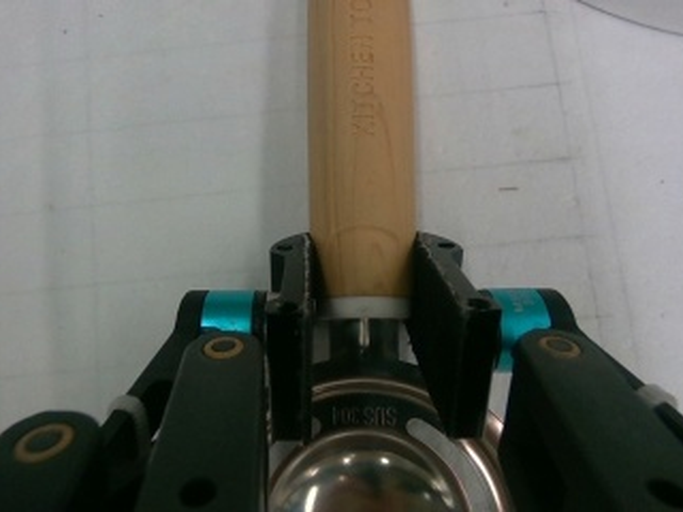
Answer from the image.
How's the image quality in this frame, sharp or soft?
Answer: It's a bit soft and grainy, but the main objects are still easy to make out.
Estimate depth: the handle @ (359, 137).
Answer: roughly 3.3 in
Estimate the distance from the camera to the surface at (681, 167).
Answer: roughly 4.6 in
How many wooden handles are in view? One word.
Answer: One
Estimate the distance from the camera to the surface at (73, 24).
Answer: roughly 4.5 in
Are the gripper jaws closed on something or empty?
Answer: Closed on a utensil
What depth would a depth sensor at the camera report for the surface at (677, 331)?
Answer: roughly 4.4 in
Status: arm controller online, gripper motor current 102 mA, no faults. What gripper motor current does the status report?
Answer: The gripper motor current is reported as 102 mA.
